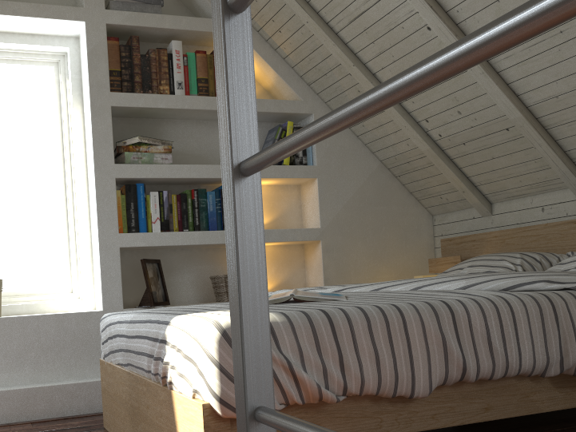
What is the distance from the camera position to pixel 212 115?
3.58 m

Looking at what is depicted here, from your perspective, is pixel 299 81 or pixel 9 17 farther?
pixel 299 81

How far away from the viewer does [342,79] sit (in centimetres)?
348

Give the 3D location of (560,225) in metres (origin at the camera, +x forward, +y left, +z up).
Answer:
(2.95, -1.12, -0.04)

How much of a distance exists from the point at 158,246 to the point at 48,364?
0.74m

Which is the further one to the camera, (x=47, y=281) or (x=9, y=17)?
(x=47, y=281)

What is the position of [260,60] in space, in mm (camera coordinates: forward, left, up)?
(3647, 144, 780)

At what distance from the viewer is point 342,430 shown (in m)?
1.57

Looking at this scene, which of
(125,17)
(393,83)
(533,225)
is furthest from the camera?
(125,17)

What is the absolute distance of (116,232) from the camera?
3.21 meters

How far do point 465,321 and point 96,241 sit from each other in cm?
205

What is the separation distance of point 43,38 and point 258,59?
1.04 meters

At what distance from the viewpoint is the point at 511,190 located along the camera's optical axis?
10.9 feet

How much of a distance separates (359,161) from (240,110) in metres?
3.09

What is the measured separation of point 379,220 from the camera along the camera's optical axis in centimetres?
379

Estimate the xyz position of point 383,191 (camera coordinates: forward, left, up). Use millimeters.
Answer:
(3819, -506, 128)

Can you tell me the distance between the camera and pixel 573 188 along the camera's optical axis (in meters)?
2.97

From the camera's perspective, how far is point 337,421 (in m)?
1.57

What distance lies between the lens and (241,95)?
728mm

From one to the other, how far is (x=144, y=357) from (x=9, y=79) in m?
2.09

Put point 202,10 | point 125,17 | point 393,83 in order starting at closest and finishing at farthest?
point 393,83 → point 125,17 → point 202,10

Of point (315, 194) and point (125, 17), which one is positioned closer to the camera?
point (125, 17)

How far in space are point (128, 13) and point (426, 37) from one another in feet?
4.57
